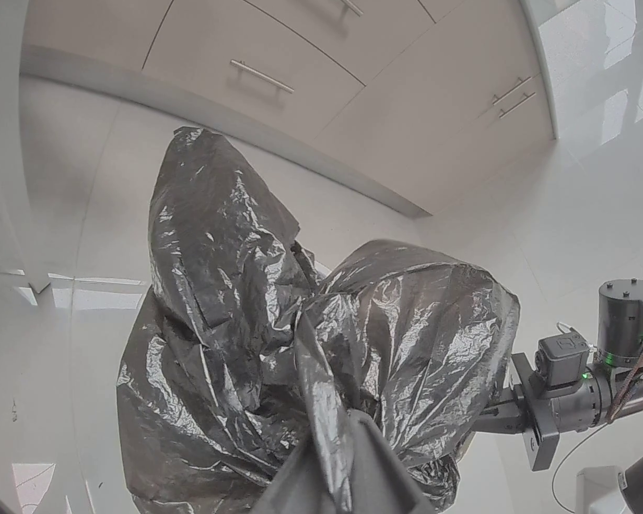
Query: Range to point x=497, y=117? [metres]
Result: 0.740 metres from the camera.
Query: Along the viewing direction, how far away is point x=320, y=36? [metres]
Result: The depth is 0.475 metres.
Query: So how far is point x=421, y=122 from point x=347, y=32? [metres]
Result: Looks like 0.369 metres.
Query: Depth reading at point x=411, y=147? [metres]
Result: Point x=411, y=147 sits about 0.824 metres away.
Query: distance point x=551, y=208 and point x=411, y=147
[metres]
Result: I'd say 0.630 metres.
